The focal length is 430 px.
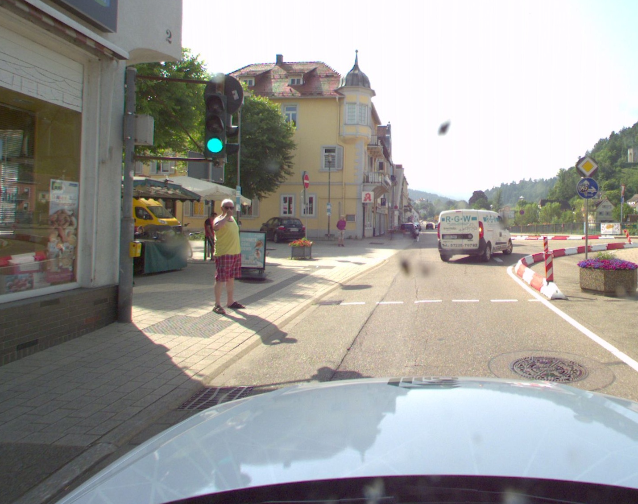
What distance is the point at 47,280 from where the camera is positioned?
5.97m

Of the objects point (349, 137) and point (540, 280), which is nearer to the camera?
point (540, 280)

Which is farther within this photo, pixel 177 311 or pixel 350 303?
pixel 350 303

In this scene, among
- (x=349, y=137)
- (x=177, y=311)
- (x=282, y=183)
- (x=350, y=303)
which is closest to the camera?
(x=177, y=311)

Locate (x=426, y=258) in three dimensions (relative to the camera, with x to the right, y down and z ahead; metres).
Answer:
(4.17, 0.27, 16.04)

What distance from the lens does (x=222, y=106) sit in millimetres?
6230

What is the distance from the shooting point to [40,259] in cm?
588

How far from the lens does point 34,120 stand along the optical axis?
6.22 meters

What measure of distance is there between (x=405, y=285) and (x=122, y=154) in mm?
5999

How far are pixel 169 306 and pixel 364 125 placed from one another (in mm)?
26092

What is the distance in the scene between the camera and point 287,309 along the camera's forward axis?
7.72m

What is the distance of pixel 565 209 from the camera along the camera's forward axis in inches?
309

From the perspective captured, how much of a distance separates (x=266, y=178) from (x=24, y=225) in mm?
21270

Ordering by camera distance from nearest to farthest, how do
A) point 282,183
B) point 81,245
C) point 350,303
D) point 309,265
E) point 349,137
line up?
1. point 81,245
2. point 350,303
3. point 309,265
4. point 349,137
5. point 282,183

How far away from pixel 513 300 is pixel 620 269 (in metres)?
2.33

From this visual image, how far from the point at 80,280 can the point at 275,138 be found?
20956 mm

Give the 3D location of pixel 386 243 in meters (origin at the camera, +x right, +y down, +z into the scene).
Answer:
(4.51, -0.53, 27.70)

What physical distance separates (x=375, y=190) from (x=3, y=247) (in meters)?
30.1

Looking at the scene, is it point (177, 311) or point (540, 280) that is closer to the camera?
point (177, 311)

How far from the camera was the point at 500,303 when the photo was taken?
7179 mm

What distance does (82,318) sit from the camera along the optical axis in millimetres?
6197

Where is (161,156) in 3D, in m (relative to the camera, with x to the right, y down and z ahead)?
(-2.08, -1.34, 6.60)

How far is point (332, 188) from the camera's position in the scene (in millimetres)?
32229
